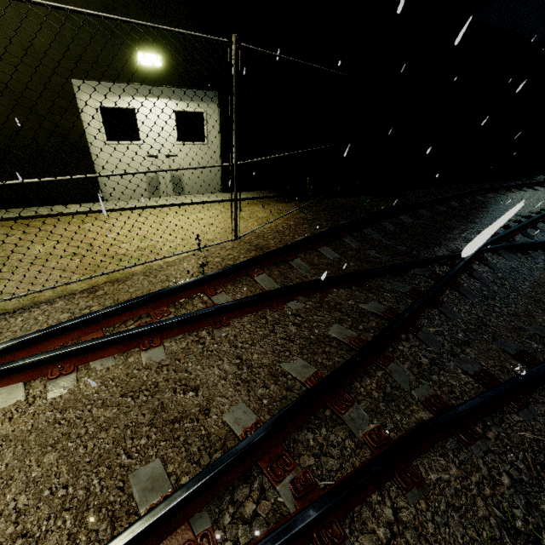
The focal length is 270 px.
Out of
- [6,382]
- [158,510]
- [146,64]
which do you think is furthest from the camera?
[146,64]

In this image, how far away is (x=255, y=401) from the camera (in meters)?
2.44

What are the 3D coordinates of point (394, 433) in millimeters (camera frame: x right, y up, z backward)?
(1033, -1364, -2303)

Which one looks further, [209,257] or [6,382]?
[209,257]

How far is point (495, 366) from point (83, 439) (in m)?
4.03

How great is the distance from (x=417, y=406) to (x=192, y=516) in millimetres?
2049

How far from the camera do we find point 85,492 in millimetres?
1833

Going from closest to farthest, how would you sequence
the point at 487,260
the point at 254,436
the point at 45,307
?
the point at 254,436 → the point at 45,307 → the point at 487,260

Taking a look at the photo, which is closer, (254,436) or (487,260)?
(254,436)

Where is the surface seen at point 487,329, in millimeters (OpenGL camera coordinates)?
(2799, -737, -3547)

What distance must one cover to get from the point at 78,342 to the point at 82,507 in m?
1.36

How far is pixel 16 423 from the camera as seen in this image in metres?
2.18

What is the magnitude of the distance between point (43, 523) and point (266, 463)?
1.42 meters

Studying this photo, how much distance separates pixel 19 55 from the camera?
4945 mm

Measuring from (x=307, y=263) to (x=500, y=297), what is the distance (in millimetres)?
2948

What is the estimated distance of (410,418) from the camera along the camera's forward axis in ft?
7.96

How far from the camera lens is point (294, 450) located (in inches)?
83.7

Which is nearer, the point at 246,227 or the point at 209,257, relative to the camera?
the point at 209,257

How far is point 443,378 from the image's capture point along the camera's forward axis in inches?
111

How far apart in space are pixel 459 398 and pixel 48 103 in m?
8.24

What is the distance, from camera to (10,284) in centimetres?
392

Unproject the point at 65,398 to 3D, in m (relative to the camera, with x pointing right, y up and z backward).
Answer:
(-1.80, -1.10, -2.37)

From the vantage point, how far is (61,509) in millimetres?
1755
